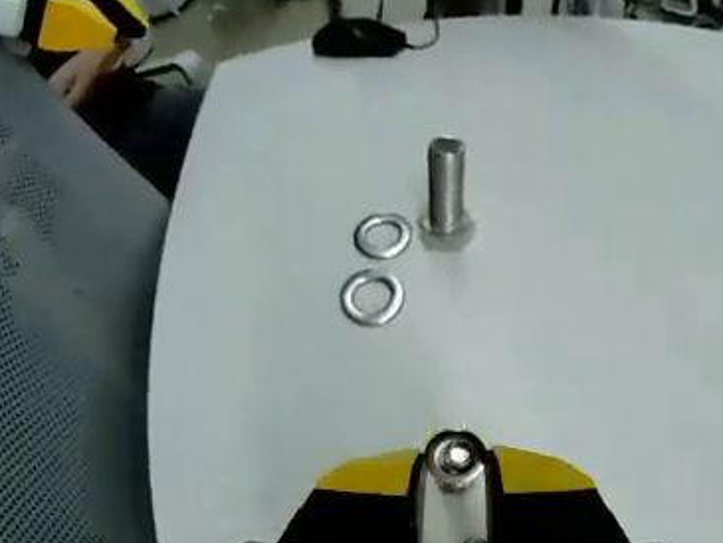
the surface at 353,78 z distance from camera ... 39.7 cm
depth reading for the metal bolt located at 456,462 ... 11.7 cm
excess range of the surface at 117,438 relative to the surface at 569,436 ... 3.9 cm
the surface at 698,203 / the metal bolt located at 456,462 distance ... 28.0 cm
the surface at 714,46 observed depth ... 43.3 cm
the surface at 698,203 camera distance ... 24.0 cm
camera depth of the surface at 722,379 ... 16.2 cm
